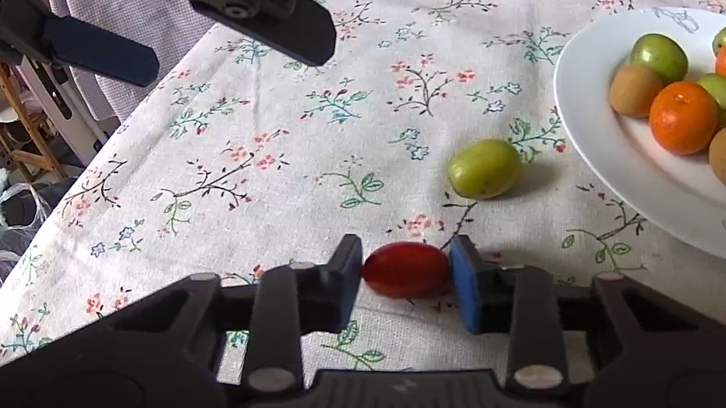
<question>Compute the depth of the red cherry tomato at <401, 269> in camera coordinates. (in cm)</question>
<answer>13.7 cm</answer>
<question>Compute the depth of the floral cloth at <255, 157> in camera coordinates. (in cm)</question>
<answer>23.2 cm</answer>
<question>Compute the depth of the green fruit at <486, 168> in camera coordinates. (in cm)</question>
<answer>18.0 cm</answer>
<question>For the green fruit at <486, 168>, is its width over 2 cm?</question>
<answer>Yes</answer>
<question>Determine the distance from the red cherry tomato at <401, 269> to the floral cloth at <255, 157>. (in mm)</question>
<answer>127 mm</answer>
